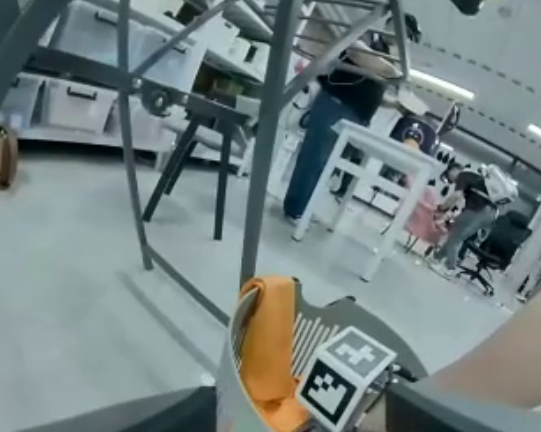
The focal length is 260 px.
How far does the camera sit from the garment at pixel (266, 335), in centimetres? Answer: About 40.9 centimetres.
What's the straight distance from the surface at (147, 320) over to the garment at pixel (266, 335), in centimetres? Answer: About 39.6 centimetres.
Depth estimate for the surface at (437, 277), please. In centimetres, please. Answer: About 224.9 centimetres.
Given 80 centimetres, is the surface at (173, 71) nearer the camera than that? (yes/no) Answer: No.
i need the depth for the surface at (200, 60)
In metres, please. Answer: About 1.871 metres.
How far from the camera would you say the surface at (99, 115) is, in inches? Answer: About 57.0 inches.
